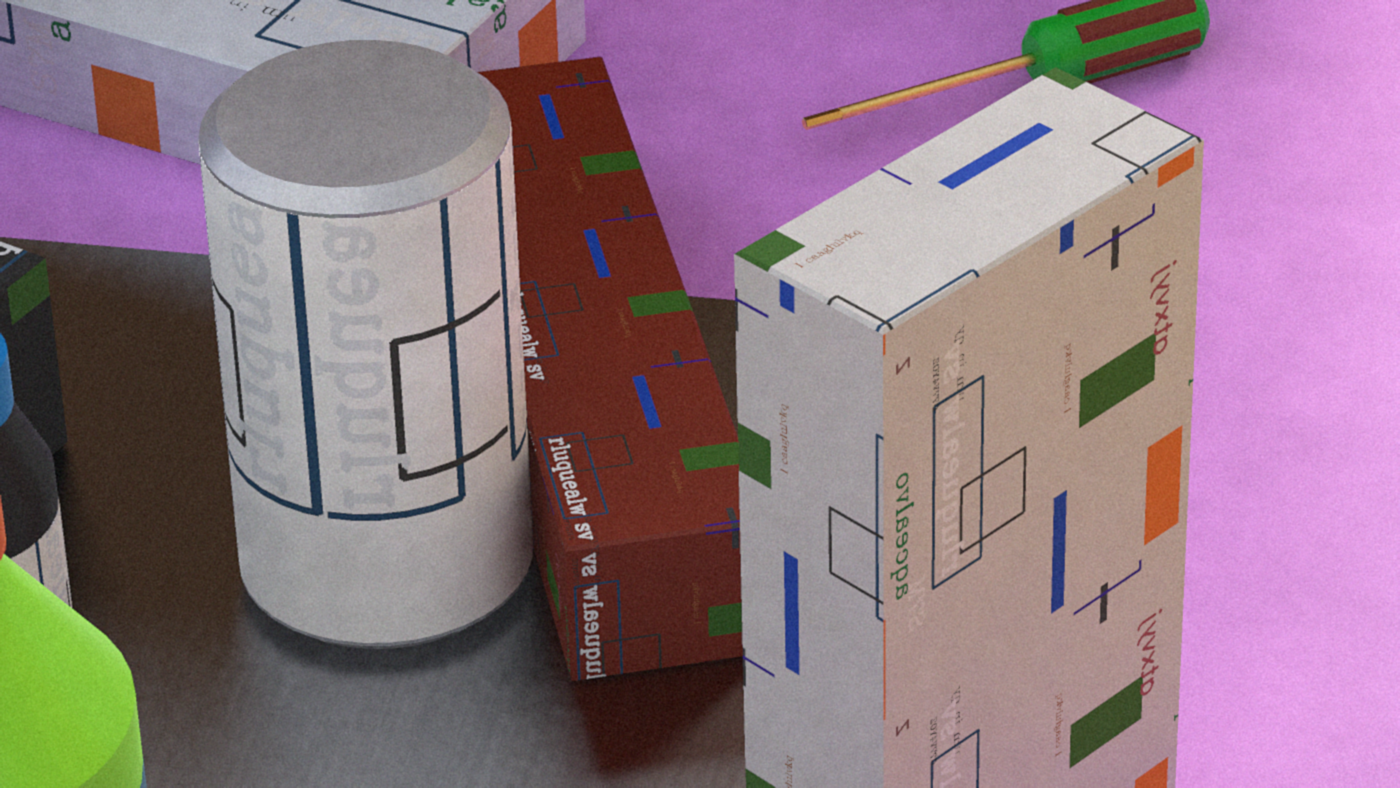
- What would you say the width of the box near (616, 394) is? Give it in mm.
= 42
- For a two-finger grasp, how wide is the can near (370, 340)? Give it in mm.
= 65
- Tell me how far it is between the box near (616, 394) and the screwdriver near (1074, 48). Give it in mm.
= 213
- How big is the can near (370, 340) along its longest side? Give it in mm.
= 134
